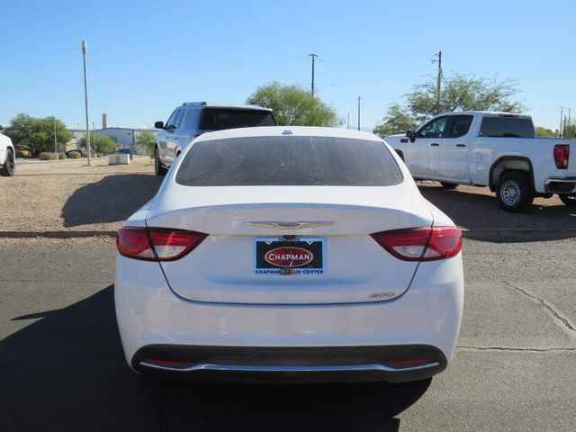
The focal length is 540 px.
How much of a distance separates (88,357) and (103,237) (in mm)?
4714

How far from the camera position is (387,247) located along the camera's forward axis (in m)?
2.83

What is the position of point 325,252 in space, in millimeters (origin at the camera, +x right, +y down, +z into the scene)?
(197, 192, 2820)

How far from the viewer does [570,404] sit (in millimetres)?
3408

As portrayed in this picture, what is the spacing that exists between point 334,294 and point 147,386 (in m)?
1.63

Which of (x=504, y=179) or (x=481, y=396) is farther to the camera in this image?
(x=504, y=179)

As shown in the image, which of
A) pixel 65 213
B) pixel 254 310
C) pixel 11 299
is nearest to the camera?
pixel 254 310

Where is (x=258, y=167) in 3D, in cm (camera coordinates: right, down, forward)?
(-19, -32, 356)

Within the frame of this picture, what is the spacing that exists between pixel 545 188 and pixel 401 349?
8.35 metres

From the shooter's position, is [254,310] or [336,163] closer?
[254,310]

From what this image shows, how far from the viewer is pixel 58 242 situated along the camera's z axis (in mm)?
8188

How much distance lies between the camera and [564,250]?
7988 mm

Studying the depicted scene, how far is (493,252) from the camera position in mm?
7777

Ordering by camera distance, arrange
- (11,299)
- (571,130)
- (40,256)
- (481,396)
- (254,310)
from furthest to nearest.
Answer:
1. (571,130)
2. (40,256)
3. (11,299)
4. (481,396)
5. (254,310)

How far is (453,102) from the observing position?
36375 millimetres

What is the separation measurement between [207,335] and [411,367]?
1103mm

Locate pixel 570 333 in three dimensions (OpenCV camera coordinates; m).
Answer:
(2.45, 1.02, 4.66)

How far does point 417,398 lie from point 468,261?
13.4 feet

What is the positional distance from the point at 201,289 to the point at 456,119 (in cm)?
1060

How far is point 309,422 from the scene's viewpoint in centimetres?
318

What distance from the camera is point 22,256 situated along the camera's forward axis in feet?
23.9

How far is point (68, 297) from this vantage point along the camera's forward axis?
5.48 m

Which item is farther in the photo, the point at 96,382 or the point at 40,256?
the point at 40,256
